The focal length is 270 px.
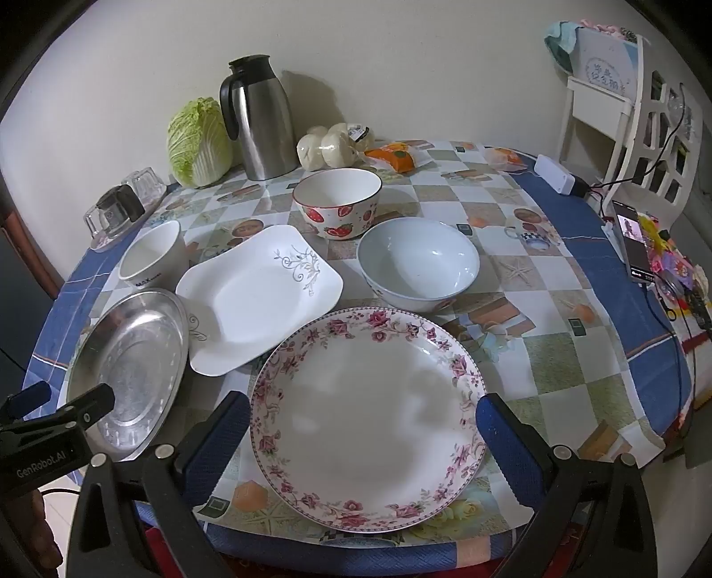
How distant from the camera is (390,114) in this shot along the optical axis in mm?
510

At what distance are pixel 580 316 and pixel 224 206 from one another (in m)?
0.588

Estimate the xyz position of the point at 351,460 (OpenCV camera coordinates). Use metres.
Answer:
(-0.007, 0.109, 0.183)

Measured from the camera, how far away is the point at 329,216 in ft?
0.968

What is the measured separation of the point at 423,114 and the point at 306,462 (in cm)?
69.3

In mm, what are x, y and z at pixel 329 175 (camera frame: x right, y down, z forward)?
(-43, -195, 351)

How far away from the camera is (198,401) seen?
22.0 cm

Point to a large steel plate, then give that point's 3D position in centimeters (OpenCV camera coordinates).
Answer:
(128, 360), at (-29.4, 5.9, 25.0)

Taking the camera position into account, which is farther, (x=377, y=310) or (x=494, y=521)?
(x=377, y=310)

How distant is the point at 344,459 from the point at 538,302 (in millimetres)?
259

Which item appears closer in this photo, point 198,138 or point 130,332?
point 130,332

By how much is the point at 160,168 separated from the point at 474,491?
93.6 centimetres

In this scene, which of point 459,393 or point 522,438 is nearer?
point 522,438

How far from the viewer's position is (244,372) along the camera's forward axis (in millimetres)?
238

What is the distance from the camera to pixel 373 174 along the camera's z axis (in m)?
0.334

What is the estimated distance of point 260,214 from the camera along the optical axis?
0.398m

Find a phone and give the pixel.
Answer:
[631, 240]

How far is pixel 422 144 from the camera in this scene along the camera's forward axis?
54.3 cm

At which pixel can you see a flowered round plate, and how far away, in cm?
(370,418), 20.3 cm

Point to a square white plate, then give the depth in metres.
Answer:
[258, 298], 0.287 metres

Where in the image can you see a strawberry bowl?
(337, 202)

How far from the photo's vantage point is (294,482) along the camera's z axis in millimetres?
164

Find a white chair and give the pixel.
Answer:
(631,120)
